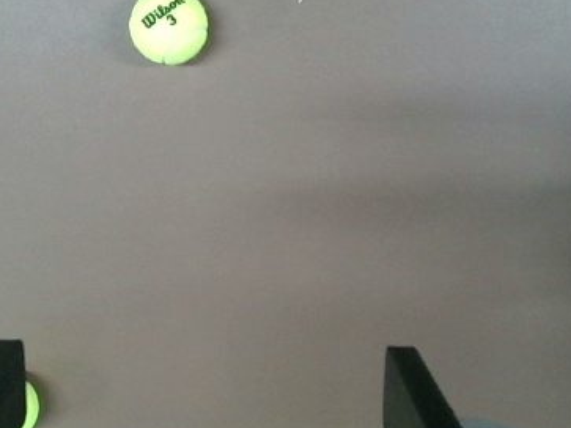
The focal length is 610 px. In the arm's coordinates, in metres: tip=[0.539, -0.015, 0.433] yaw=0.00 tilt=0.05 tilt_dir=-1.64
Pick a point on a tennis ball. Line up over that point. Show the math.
Tennis ball: pixel (167, 24)
Going straight down, the gripper lands at: (235, 151)
Offset right in the picture ≈ -0.054 m
Offset up in the picture ≈ 0.119 m
Picture right, in the arm's axes = (cos(yaw), sin(yaw)) = (cos(0.00), sin(0.00)) = (1.000, 0.000)
Picture up, in the arm's axes = (-sin(yaw), cos(yaw)) = (0.000, 1.000)
Move = offset right × picture right + offset up × picture up = -0.054 × (1.000, 0.000) + 0.119 × (0.000, 1.000) = (-0.054, 0.119) m
New position = tip + move = (0.539, -0.015) + (-0.054, 0.119) = (0.485, 0.104) m
Distance to move = √((-0.054)² + 0.119²) = 0.131 m
Already lined up (within 0.02 m)? 0.131 ≥ 0.02, so no
